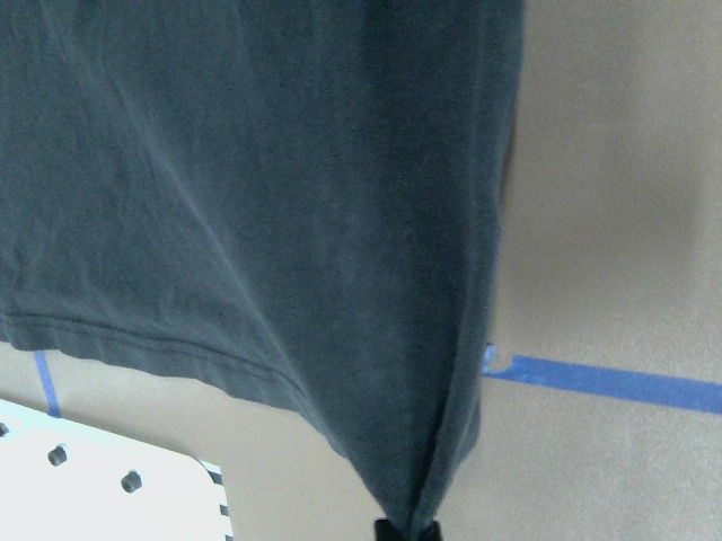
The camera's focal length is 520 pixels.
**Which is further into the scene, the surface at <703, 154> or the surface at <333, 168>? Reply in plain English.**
It's the surface at <333, 168>.

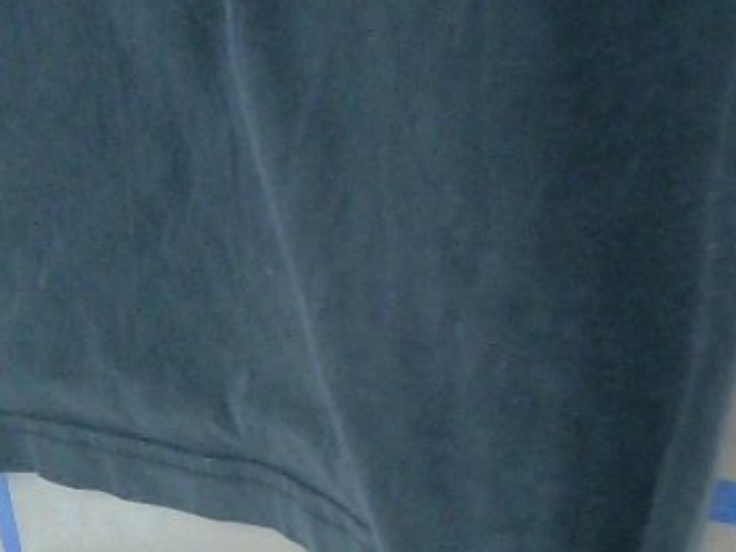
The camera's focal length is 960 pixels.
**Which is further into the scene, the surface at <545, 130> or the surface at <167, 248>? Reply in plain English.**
It's the surface at <167, 248>.

